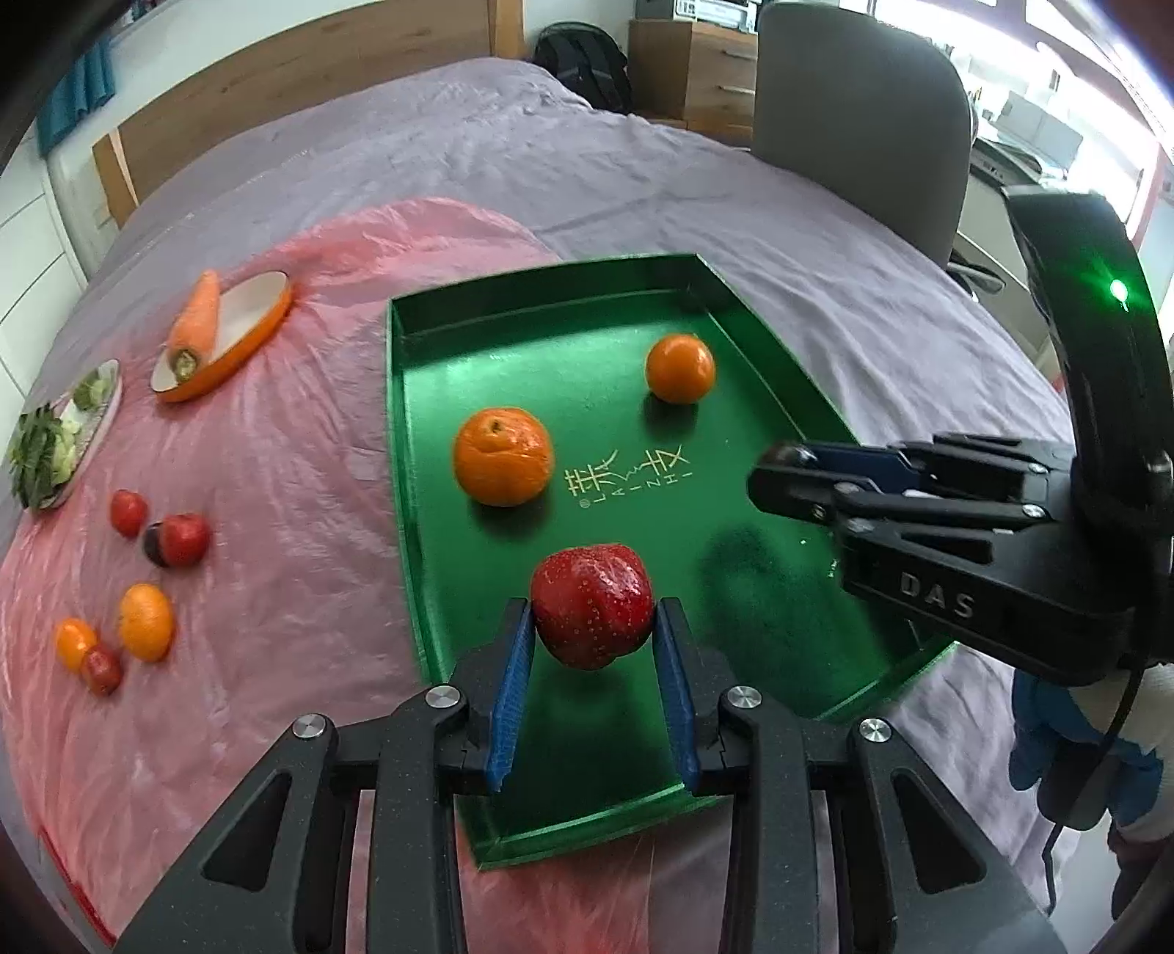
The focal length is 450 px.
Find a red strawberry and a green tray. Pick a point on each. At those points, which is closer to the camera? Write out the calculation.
Red strawberry: at (591, 616), depth ~ 11.0 cm
Green tray: at (544, 322), depth ~ 28.2 cm
Depths: 11.0 < 28.2
Closer to the camera: red strawberry
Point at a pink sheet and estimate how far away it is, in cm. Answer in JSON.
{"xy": [294, 513], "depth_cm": 19.9}
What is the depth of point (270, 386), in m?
0.249
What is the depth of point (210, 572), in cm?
18.1
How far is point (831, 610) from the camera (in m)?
0.185
